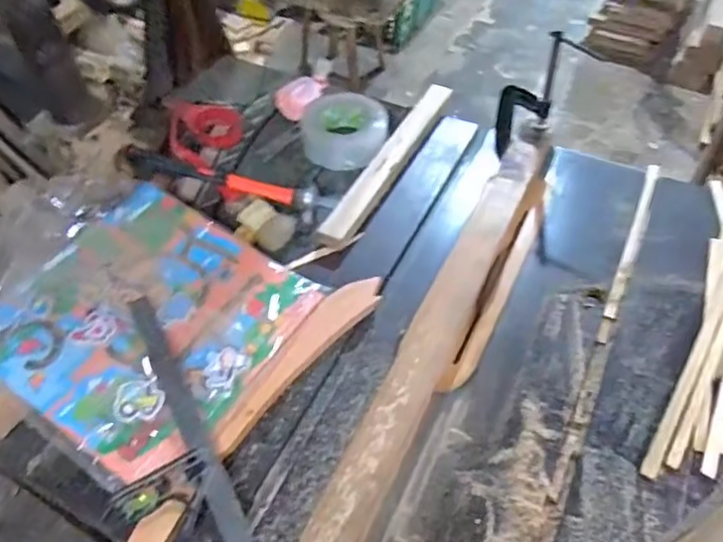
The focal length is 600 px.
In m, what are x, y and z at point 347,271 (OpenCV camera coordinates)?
(-0.019, 0.001, 0.775)

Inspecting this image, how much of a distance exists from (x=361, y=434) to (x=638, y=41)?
2.553m

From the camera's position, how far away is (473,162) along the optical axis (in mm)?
914

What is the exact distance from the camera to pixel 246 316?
2.367ft

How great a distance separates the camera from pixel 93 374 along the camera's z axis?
648 millimetres

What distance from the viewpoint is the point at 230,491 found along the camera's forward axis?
1.977 ft

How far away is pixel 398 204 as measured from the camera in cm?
85.6

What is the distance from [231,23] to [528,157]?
1.987 m

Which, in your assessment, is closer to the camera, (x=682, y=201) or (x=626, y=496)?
(x=626, y=496)

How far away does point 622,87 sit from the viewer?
2401mm

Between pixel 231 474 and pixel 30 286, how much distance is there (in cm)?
33.5

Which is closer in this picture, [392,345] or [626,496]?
[626,496]

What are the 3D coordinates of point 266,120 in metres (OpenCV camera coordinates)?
(-0.153, -0.243, 0.961)

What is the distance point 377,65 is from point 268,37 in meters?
0.490

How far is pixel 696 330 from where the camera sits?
2.334 feet

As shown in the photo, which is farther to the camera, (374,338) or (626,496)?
(374,338)

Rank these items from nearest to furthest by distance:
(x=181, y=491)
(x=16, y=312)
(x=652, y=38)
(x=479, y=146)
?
1. (x=181, y=491)
2. (x=16, y=312)
3. (x=479, y=146)
4. (x=652, y=38)

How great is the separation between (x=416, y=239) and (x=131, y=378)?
40.3cm

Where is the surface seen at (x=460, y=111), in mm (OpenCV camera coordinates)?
(401, -647, 2419)

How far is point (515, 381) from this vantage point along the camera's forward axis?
0.680 metres

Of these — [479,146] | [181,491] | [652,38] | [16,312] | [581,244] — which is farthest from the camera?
[652,38]

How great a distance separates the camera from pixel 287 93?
1010 millimetres

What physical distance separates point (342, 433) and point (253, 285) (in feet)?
0.721
